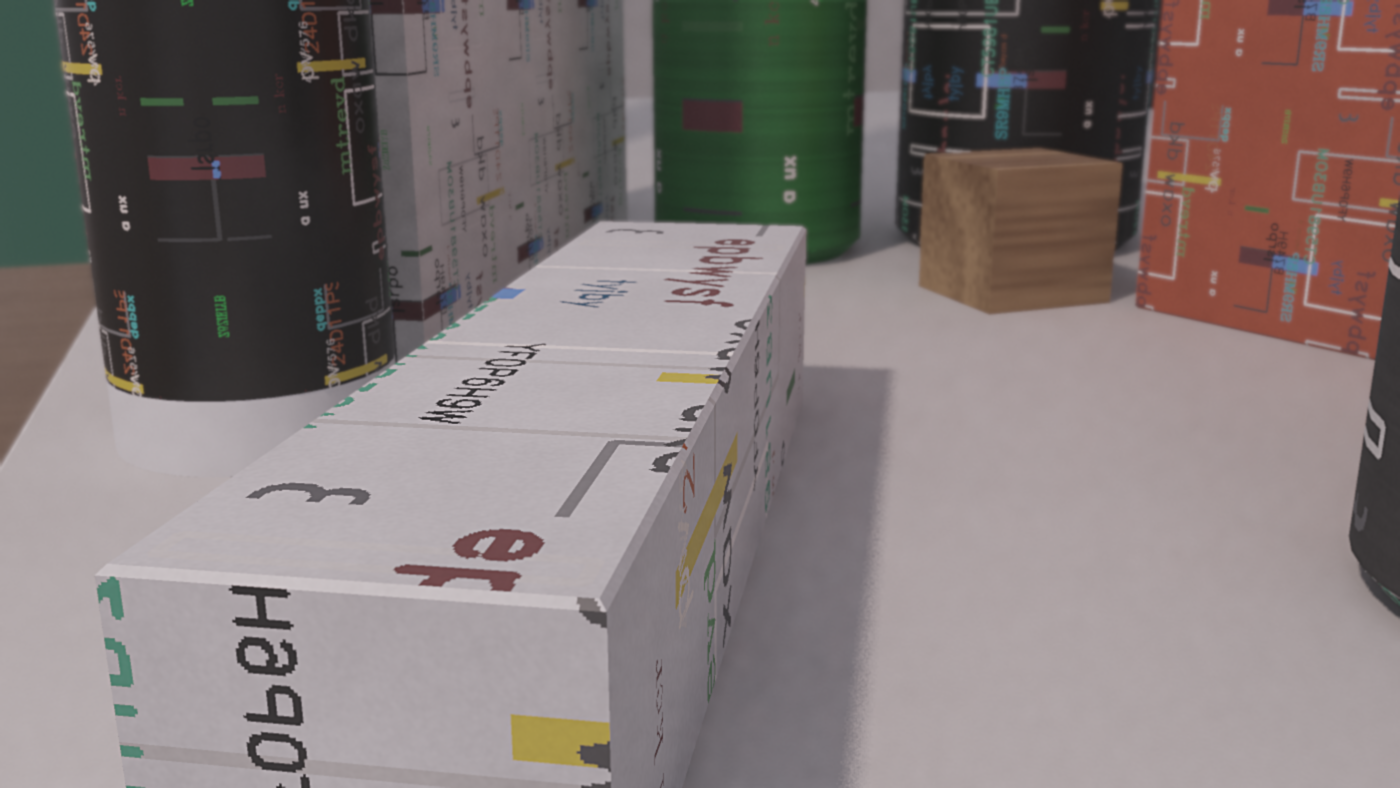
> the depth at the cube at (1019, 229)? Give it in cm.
37.5
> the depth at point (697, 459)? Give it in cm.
15.3
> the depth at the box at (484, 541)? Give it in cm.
12.2
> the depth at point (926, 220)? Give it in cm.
40.7
